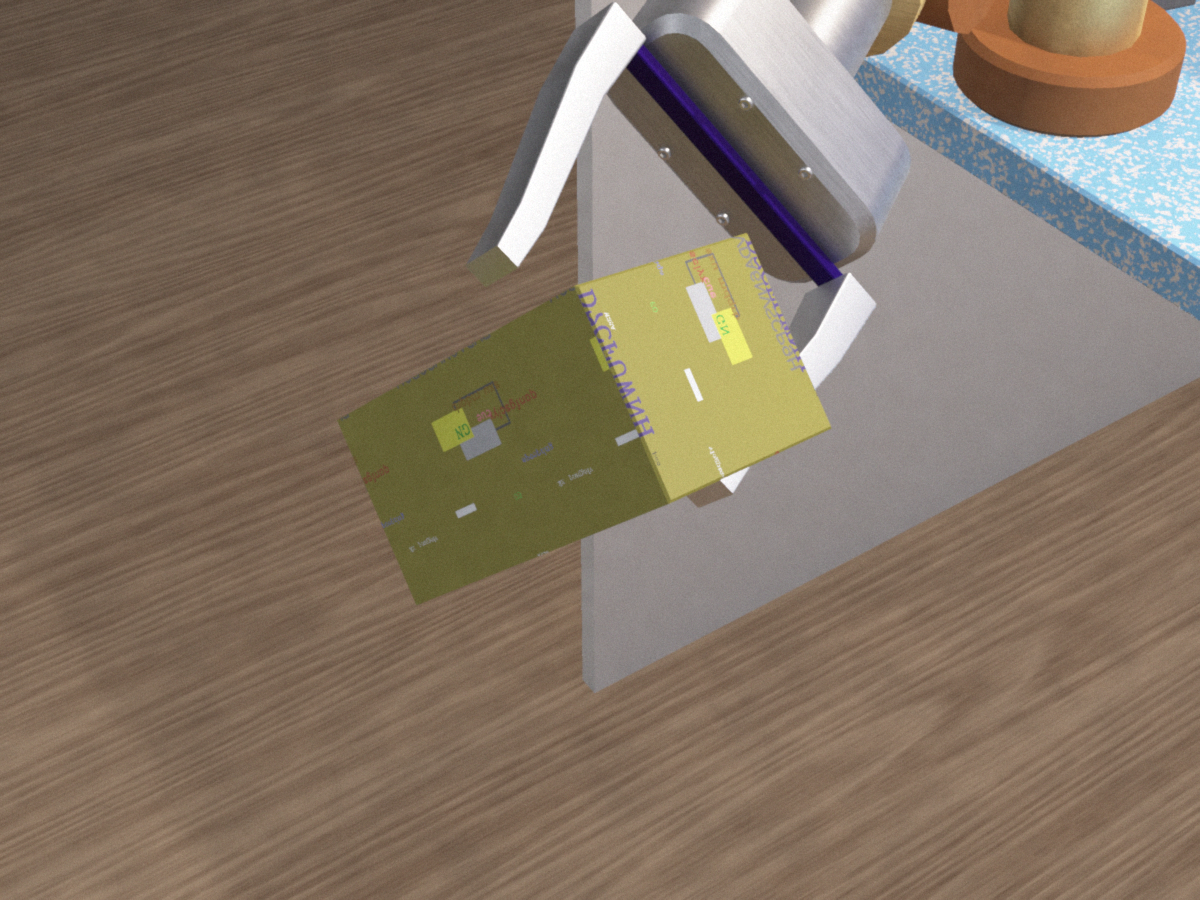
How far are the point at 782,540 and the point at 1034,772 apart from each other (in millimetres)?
311

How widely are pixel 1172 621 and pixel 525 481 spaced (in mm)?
1319

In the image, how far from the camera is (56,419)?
192.3 centimetres

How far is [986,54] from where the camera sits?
902 millimetres

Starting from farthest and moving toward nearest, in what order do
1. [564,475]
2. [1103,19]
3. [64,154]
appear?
[64,154], [1103,19], [564,475]

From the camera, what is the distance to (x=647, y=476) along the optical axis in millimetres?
485

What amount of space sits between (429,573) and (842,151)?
0.221 metres

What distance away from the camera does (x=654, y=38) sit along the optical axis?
62.2 centimetres

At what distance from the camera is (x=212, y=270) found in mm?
2132

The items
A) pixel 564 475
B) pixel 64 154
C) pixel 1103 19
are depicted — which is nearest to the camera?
pixel 564 475

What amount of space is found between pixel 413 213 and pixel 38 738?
890 millimetres

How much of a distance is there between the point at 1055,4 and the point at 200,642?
108.1 cm

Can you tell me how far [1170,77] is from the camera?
2.943 feet

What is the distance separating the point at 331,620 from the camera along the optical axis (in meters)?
1.697

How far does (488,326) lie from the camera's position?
2048 mm

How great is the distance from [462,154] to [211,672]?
3.038ft

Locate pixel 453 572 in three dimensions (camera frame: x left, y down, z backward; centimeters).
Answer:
(4.6, 3.9, -55.3)

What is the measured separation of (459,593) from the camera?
1.724m

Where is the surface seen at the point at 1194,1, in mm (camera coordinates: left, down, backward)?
(-341, -258, -1009)

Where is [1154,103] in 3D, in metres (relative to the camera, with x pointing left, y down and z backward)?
(-0.284, -0.177, -0.899)

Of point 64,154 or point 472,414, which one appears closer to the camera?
point 472,414

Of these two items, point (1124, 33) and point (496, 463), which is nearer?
point (496, 463)
